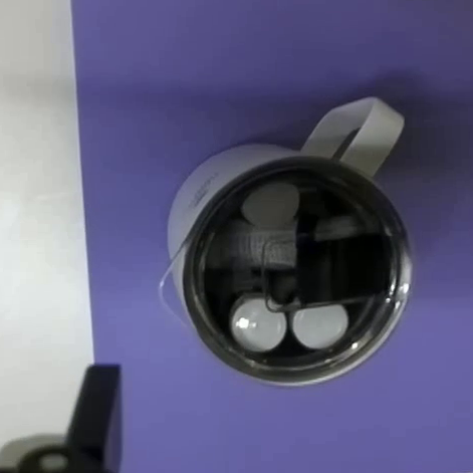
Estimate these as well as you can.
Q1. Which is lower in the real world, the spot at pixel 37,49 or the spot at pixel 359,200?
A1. the spot at pixel 37,49

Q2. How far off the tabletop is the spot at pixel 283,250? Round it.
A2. 0.09 m

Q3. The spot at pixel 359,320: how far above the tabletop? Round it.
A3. 0.10 m

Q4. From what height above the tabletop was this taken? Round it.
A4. 0.36 m

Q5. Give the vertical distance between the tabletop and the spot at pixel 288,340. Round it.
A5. 0.09 m

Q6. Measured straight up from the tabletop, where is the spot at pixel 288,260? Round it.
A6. 0.10 m

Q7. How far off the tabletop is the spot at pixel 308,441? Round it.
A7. 0.00 m

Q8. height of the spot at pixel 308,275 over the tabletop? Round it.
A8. 0.10 m

